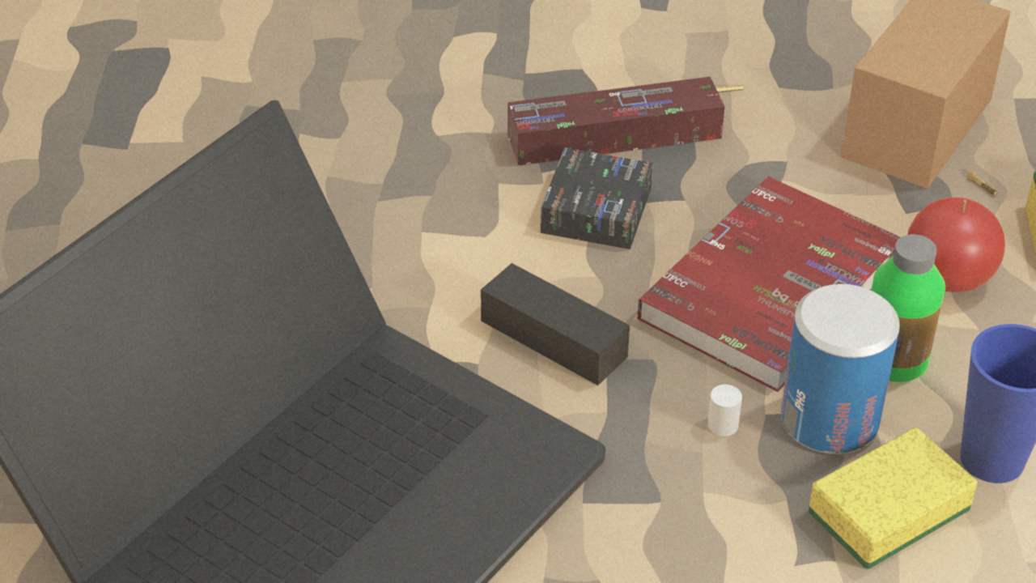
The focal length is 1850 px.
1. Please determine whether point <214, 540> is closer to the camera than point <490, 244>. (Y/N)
Y
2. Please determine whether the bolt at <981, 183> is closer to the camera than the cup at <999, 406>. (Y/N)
N
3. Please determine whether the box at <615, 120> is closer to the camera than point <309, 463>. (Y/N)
N
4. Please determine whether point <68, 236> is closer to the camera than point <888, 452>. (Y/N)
N
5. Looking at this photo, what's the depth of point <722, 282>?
approximately 147 centimetres
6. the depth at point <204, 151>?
approximately 133 centimetres
